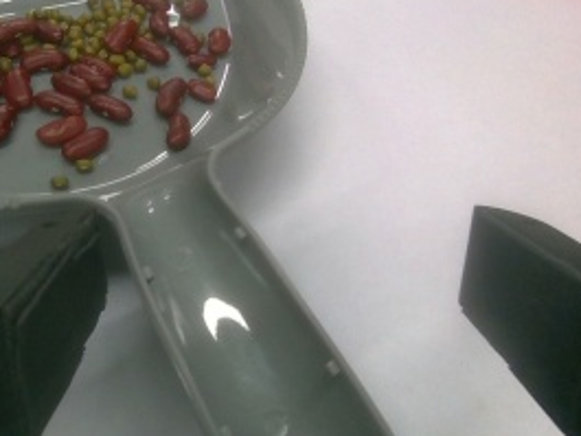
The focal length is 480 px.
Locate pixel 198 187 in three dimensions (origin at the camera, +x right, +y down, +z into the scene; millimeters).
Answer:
(-22, -7, 110)

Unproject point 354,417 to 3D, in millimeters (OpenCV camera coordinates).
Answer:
(11, 37, 90)

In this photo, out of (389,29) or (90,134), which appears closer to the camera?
(90,134)

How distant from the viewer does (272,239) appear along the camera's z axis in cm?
15.0

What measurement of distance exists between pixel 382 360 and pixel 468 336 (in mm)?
30

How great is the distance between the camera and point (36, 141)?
0.14 meters

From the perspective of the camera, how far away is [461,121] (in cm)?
20.4

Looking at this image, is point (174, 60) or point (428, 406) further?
point (174, 60)

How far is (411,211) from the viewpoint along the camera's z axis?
0.563 feet

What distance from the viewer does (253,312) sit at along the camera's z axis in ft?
0.33

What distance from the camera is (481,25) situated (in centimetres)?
24.9

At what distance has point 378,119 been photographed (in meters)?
0.19

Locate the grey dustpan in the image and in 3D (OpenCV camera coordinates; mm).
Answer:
(101, 161), at (-60, -18, 145)

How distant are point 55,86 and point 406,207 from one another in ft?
0.42

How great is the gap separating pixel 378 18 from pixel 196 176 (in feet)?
0.52

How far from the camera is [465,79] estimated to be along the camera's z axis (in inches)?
8.67

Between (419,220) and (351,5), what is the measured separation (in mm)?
120

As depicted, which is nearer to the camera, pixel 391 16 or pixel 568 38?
pixel 391 16
